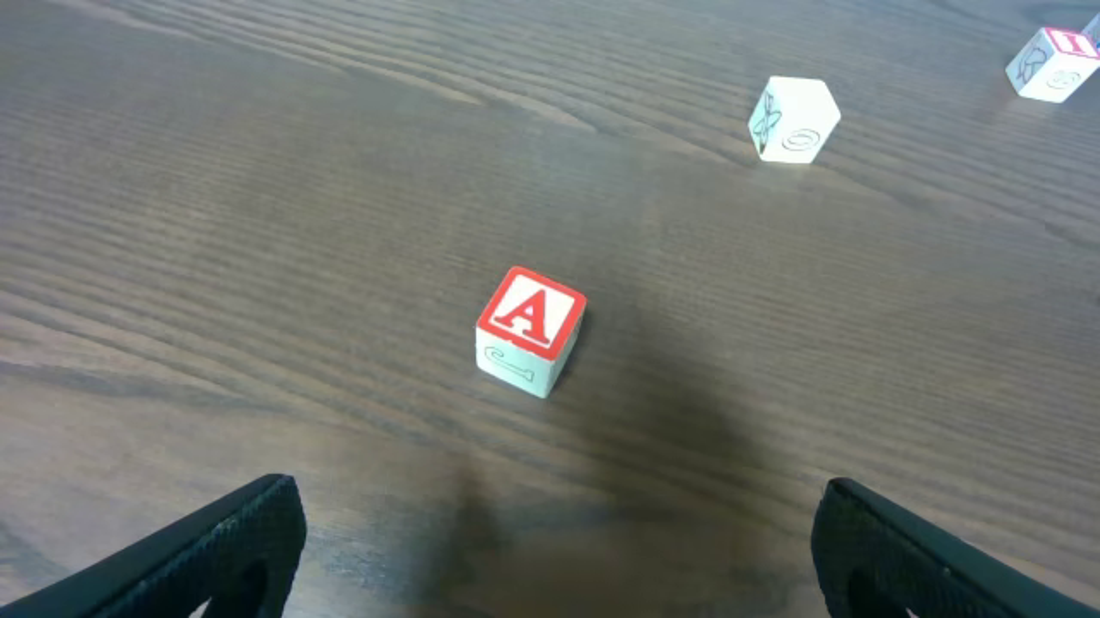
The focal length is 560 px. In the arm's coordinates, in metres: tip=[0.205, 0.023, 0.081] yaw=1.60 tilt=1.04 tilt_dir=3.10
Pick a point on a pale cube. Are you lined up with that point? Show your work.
Pale cube: pixel (1056, 60)
Where the gripper would land, going straight down: (517, 583)
Gap right in the image ~ 0.310 m
Gap up in the image ~ 0.286 m
Image right, in the arm's axes = (cos(yaw), sin(yaw)) = (cos(1.60), sin(1.60)) = (-0.029, 1.000)
Image up, in the arm's axes = (-sin(yaw), cos(yaw)) = (-1.000, -0.029)
Move = gap right * image right + gap up * image up = 0.310 * (-0.029, 1.000) + 0.286 * (-1.000, -0.029) = (-0.295, 0.302) m
Target = tip + move = (0.205, 0.023) + (-0.295, 0.302) = (-0.090, 0.325) m
Distance to move = sqrt((-0.295)**2 + 0.302**2) = 0.422 m
Lined up (within 0.02 m)? 0.422 >= 0.02, so no
